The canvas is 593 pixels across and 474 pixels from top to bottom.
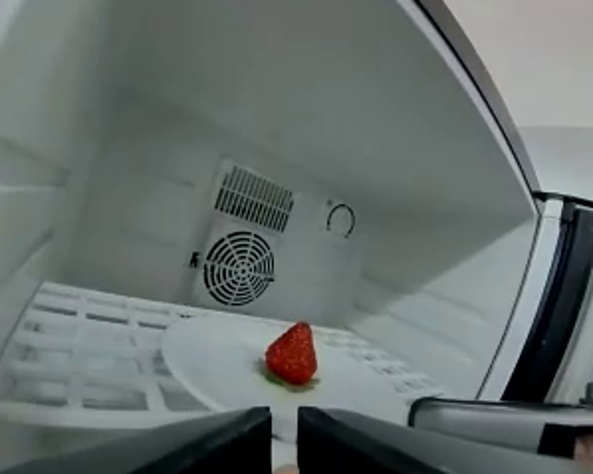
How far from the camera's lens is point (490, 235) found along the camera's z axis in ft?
0.925

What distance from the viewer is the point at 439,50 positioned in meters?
0.122

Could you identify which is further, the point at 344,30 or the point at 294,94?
the point at 294,94

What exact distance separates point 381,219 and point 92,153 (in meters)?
0.335

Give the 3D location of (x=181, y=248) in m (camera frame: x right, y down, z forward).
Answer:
(-0.108, 0.010, 0.270)

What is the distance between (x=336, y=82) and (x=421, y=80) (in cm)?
5.0

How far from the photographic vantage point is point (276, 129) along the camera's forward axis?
267 mm

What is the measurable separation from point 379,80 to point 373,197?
0.711ft

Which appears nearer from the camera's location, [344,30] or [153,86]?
[344,30]

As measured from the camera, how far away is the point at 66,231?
21.1 cm

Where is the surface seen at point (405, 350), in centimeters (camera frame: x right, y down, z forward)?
(12.5, 12.7, 31.6)

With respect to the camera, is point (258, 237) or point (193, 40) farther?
point (258, 237)

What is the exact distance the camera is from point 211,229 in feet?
0.934

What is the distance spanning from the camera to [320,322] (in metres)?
0.387

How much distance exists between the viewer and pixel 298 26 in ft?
0.432

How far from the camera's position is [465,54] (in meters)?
0.129

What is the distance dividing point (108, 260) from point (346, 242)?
0.914ft
